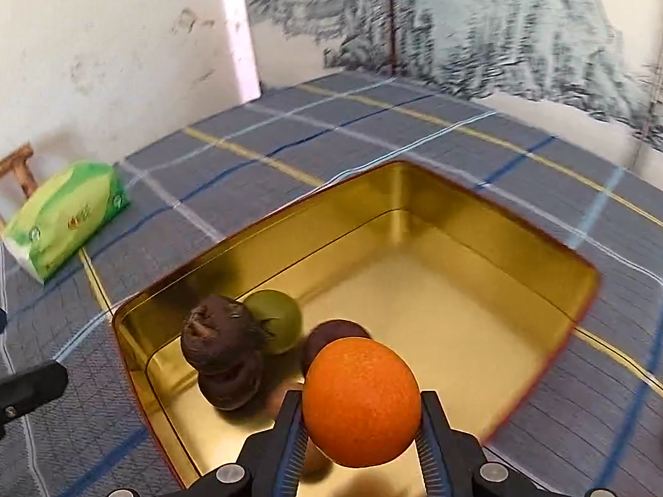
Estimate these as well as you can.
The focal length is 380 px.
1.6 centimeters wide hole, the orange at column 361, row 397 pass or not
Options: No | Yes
No
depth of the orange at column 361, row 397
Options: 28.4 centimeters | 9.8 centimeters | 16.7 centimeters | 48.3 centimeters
9.8 centimeters
